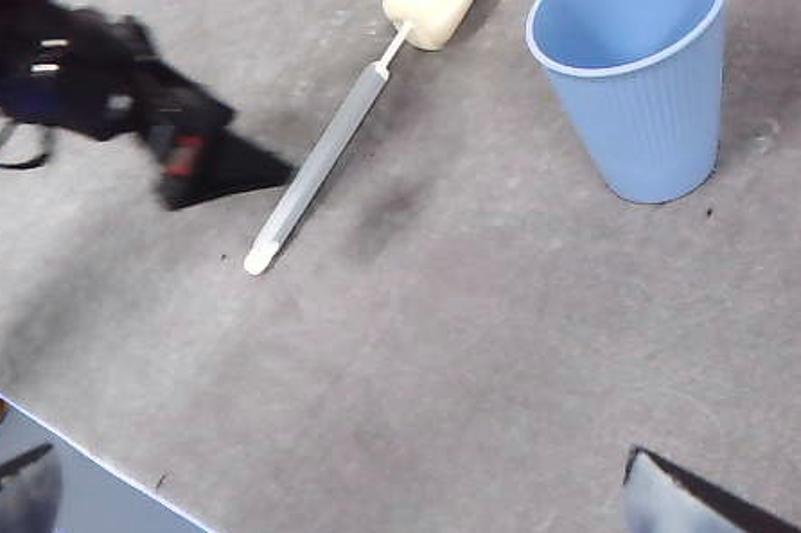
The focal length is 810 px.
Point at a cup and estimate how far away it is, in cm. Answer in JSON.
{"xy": [625, 29], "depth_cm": 39.5}
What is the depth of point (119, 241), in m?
0.603
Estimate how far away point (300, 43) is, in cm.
62.6
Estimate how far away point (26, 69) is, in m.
0.371
